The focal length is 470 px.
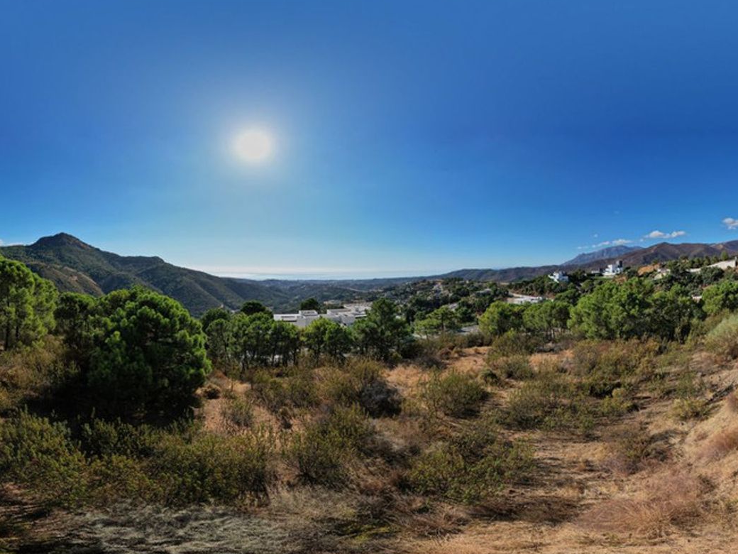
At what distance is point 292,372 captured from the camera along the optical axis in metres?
17.5

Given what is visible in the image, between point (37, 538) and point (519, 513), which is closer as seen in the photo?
point (37, 538)

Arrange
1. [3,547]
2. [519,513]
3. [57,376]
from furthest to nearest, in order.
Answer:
1. [57,376]
2. [519,513]
3. [3,547]

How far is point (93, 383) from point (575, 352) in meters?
17.2

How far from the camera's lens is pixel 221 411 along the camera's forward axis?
496 inches

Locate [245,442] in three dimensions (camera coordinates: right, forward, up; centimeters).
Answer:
(-261, 963, -342)

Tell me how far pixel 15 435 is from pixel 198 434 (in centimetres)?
353

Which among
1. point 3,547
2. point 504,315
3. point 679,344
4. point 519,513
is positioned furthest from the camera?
point 504,315

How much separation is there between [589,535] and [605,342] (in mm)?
15764

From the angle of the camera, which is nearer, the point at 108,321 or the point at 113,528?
the point at 113,528

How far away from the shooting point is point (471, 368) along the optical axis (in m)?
19.6

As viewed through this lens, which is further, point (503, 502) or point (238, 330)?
point (238, 330)

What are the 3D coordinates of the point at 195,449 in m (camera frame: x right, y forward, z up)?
(-3.40, 8.96, -3.33)

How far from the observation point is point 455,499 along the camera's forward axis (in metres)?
8.17

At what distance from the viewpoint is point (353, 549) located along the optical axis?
19.8 feet

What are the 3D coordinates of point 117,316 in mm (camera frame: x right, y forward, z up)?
(-7150, 12848, -1122)

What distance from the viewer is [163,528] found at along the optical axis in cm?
639

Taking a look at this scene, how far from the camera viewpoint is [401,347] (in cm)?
2396

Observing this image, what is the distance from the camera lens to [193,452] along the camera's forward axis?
28.9ft

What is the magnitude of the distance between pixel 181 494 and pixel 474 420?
26.8ft

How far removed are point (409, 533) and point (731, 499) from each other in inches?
215

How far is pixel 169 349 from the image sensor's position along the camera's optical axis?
12.4 metres

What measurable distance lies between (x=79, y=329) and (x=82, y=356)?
12.7ft
